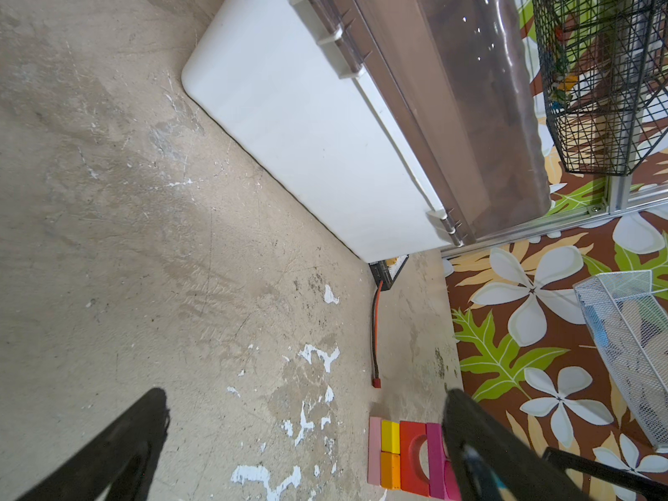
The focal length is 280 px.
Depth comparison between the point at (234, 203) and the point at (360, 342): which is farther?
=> the point at (360, 342)
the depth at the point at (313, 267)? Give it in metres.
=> ~0.319 metres
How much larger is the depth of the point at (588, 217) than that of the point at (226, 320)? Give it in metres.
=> ~0.546 metres
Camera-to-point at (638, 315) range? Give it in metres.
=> ~0.642 metres
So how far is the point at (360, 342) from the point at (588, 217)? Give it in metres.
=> ~0.726 metres
